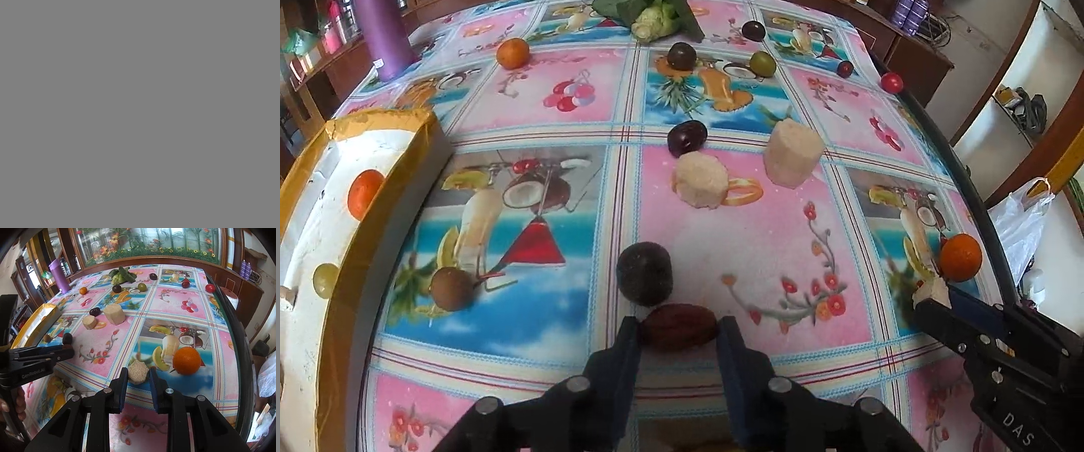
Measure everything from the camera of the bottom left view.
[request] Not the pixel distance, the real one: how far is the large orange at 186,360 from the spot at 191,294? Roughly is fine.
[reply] 22 cm
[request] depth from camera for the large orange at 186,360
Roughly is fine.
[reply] 11 cm
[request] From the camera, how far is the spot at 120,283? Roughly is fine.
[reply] 33 cm
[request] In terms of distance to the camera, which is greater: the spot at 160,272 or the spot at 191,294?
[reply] the spot at 160,272
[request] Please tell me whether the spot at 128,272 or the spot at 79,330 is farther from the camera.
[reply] the spot at 128,272
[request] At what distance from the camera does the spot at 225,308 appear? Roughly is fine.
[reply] 18 cm
